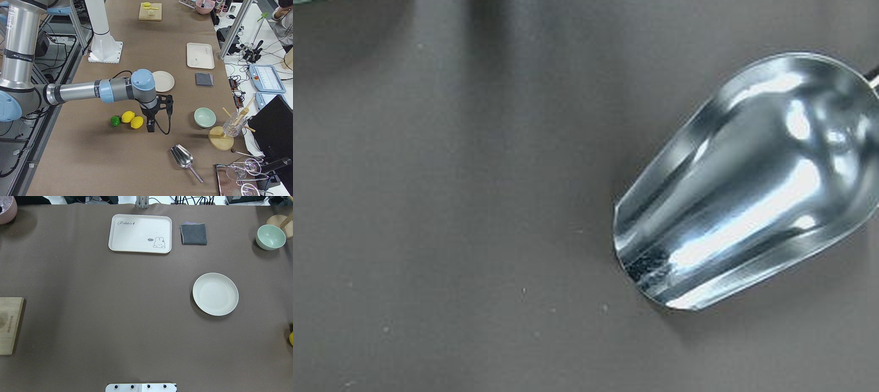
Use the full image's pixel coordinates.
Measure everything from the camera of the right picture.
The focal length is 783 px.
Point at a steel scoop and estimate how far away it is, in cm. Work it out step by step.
Position in the image: (754, 178)
Opposite edges: (788, 53), (870, 217)
Span in pixels = sqrt((870 - 788)^2 + (217 - 53)^2) = 183 px
True span ≈ 9.2 cm
Distance from the camera = focal length * true span / span in pixels = 783 * 9.2 / 183 = 39.4 cm
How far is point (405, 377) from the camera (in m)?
0.404
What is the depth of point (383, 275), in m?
0.411
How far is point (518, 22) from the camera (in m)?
0.434
